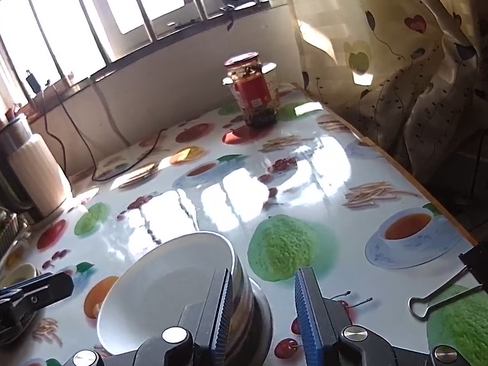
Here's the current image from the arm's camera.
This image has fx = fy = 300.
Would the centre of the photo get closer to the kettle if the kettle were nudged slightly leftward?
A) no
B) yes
A
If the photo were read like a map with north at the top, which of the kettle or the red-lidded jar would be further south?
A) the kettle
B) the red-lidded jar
A
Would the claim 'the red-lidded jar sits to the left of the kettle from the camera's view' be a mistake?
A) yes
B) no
A
